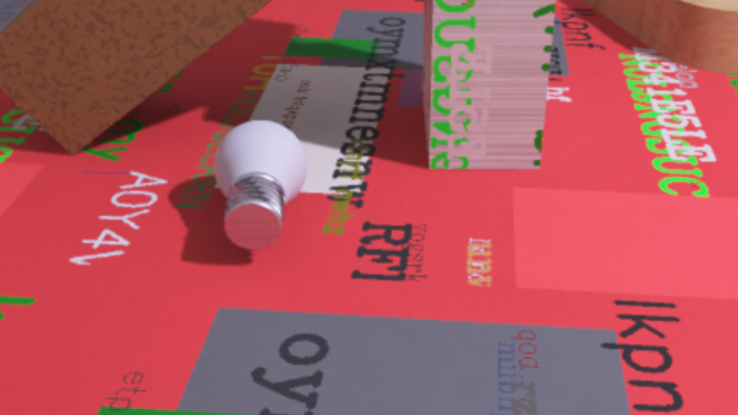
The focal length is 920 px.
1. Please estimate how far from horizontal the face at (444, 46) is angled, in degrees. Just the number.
90
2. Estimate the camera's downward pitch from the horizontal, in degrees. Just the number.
32
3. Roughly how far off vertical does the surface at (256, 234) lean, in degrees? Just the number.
0
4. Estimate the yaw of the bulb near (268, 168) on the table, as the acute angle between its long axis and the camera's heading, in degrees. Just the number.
2
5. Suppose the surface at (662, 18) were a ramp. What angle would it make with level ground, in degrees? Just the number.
90
